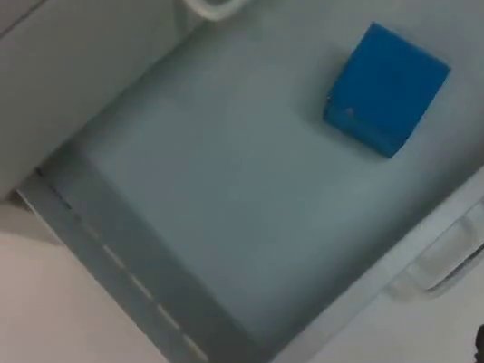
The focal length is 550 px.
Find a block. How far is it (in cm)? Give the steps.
Pixel: (387, 88)
Opposite edges: (354, 137), (413, 44)
Size in the image = sqrt((413 - 354)^2 + (137 - 44)^2) = 110 px
Actual size: about 6.3 cm
Depth = focal length * actual size / size in the image = 550 * 6.3 / 110 = 31.5 cm
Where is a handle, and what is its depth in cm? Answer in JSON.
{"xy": [449, 255], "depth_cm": 33.9}
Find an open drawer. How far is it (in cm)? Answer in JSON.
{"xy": [272, 246], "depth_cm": 34.1}
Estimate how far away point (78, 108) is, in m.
0.263
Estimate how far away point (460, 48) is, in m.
0.368
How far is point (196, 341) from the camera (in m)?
0.334
